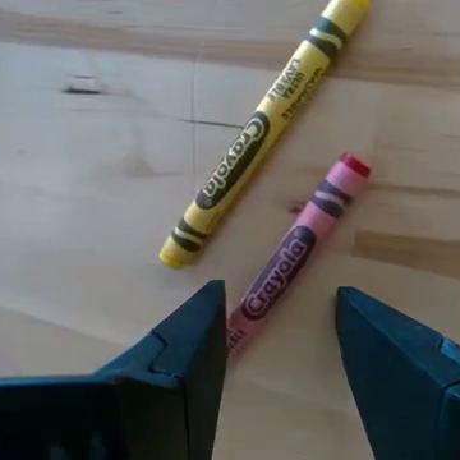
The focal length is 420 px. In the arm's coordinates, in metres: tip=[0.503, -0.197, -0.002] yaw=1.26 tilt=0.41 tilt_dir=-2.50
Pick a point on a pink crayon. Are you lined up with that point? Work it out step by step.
Pink crayon: at (340, 187)
Spot straight below the gripper: (292, 301)
Gap right in the image ≈ 0.012 m
Gap up in the image ≈ 0.030 m
Image right, in the arm's axes = (cos(yaw), sin(yaw)) = (cos(1.26), sin(1.26)) = (0.306, 0.952)
Image up, in the arm's axes = (-sin(yaw), cos(yaw)) = (-0.952, 0.306)
Move = gap right · image right + gap up · image up = 0.012 · (0.306, 0.952) + 0.030 · (-0.952, 0.306) = (-0.025, 0.021) m
New position = tip + move = (0.503, -0.197) + (-0.025, 0.021) = (0.478, -0.176) m
Length of the move = √((-0.025)² + 0.021²) = 0.033 m
Lined up (within 0.02 m)? 0.033 ≥ 0.02, so no
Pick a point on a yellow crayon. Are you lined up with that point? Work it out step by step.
Yellow crayon: at (323, 44)
Spot straight below the gripper: (292, 301)
Gap right in the image ≈ 0.008 m
Gap up in the image ≈ 0.063 m
Image right, in the arm's axes = (cos(yaw), sin(yaw)) = (cos(1.26), sin(1.26)) = (0.306, 0.952)
Image up, in the arm's axes = (-sin(yaw), cos(yaw)) = (-0.952, 0.306)
Move = gap right · image right + gap up · image up = 0.008 · (0.306, 0.952) + 0.063 · (-0.952, 0.306) = (-0.058, 0.027) m
New position = tip + move = (0.503, -0.197) + (-0.058, 0.027) = (0.445, -0.170) m
Length of the move = √((-0.058)² + 0.027²) = 0.064 m
Lined up (within 0.02 m)? 0.064 ≥ 0.02, so no
